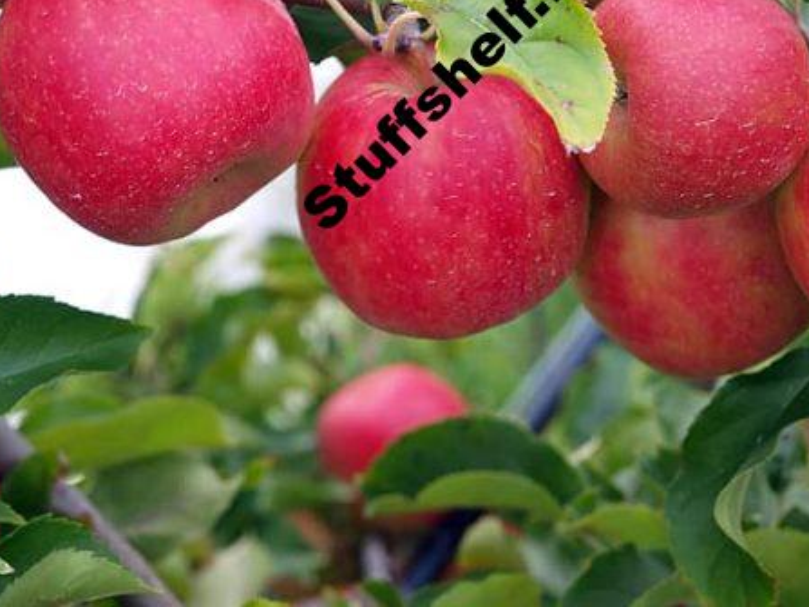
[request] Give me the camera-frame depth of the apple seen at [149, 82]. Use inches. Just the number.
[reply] 23.9
